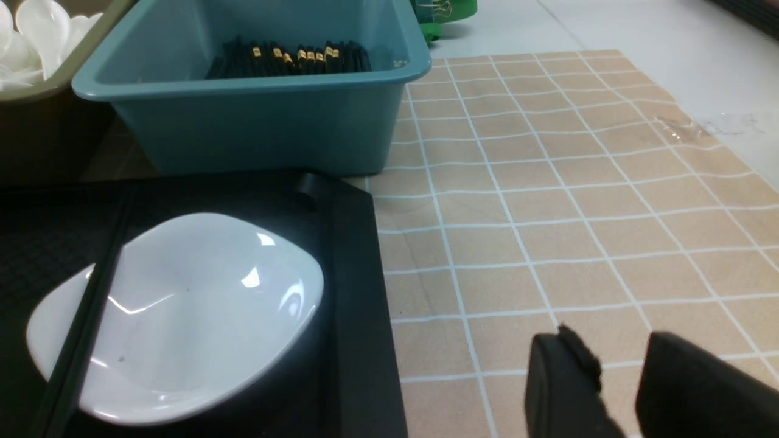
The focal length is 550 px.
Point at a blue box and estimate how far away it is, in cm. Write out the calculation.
Location: (304, 122)
Endpoints: (73, 87), (403, 87)
Size in the image = 403 - 73 = 330 px
Physical size ≈ 20.8 cm
Distance = focal length · physical size / size in the image = 550 · 20.8 / 330 = 34.7 cm
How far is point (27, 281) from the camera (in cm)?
33.5
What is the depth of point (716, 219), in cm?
39.2
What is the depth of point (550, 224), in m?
0.388
